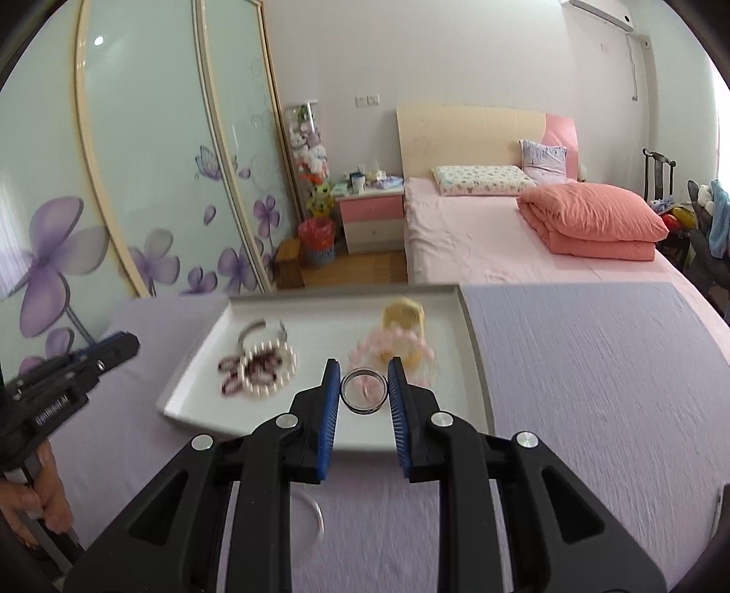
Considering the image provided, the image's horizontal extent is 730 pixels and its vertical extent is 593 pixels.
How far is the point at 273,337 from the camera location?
0.346m

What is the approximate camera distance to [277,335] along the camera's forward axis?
1.143 ft

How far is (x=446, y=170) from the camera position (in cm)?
172.5

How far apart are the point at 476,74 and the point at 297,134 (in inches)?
55.73

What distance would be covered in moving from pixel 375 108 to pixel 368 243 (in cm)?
104.4

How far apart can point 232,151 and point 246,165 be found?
0.529ft

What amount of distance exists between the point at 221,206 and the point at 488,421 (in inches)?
58.46

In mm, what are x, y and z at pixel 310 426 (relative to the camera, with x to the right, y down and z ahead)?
(-16, 39, 77)

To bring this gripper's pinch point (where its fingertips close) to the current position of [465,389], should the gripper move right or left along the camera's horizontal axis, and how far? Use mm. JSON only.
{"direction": "right", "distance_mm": 95}

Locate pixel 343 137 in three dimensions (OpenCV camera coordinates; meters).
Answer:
(-0.157, -1.210, 1.902)

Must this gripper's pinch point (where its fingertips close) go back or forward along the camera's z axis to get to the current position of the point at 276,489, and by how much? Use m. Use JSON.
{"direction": "back", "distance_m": 0.078}

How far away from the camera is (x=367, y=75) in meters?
1.595

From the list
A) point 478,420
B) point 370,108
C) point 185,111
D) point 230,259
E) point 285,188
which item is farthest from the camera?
point 285,188

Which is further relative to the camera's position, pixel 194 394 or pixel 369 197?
pixel 369 197

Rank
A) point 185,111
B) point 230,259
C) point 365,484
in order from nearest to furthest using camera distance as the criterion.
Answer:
1. point 365,484
2. point 185,111
3. point 230,259

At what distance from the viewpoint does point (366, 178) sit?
193.4 cm

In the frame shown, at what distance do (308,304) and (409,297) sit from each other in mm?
133

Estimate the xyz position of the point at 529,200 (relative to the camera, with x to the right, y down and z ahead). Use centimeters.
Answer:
(83.9, -48.7, 120.1)

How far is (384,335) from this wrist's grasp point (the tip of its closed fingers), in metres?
0.150

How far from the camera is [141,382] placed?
298 millimetres

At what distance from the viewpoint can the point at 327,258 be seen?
6.575ft

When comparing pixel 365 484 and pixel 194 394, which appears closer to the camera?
pixel 365 484

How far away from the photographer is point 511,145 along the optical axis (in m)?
1.693

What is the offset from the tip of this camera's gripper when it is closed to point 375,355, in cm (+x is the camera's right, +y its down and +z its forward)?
(1.0, 2.3, 14.9)

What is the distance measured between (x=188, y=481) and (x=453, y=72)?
2329mm

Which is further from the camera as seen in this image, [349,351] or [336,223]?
[336,223]

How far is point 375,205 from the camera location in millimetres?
1853
